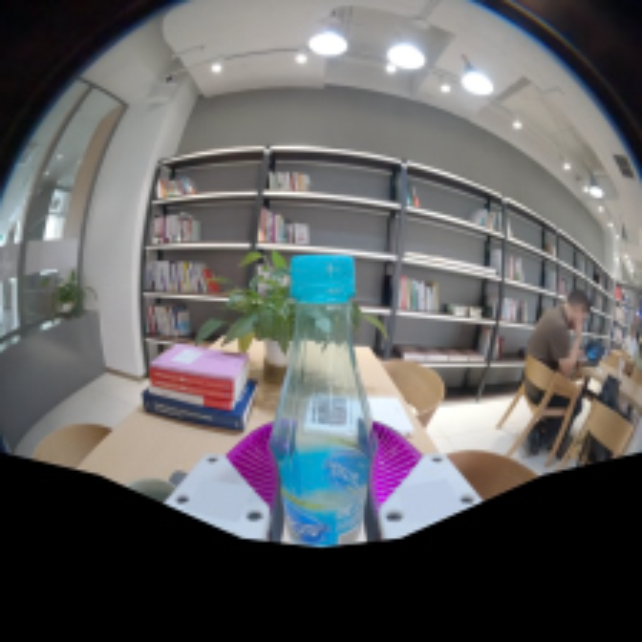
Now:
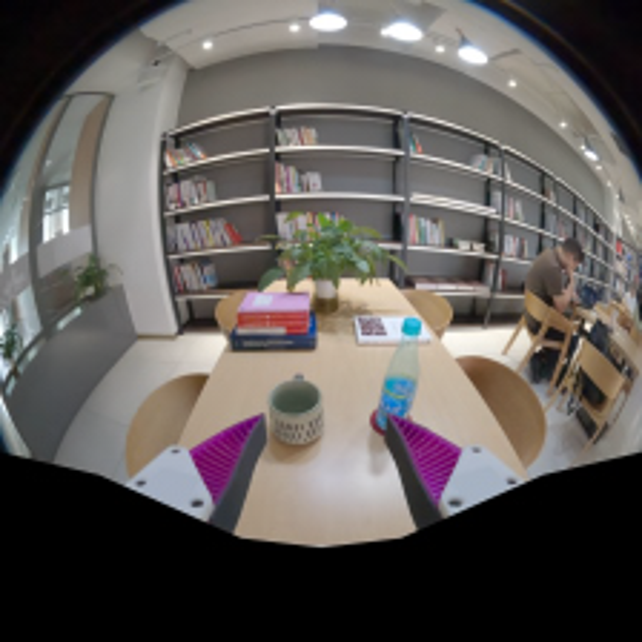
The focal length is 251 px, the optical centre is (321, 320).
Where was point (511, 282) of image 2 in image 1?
[508, 349]
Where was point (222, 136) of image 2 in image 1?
[215, 173]
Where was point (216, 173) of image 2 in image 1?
[204, 212]
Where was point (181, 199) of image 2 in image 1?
[165, 234]
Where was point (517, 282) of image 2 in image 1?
[514, 348]
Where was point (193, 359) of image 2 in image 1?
hidden
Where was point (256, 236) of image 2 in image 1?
[233, 287]
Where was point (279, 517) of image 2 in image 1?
out of view
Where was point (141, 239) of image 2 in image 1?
[121, 268]
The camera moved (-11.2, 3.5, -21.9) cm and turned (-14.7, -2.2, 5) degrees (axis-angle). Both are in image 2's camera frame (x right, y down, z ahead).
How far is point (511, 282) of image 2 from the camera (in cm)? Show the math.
In image 1: (508, 349)
Lens distortion: too large to triangulate
Depth ≈ 246.8 cm
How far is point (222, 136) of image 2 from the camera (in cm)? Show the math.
In image 1: (215, 173)
Lens distortion: too large to triangulate
Depth ≈ 178.1 cm
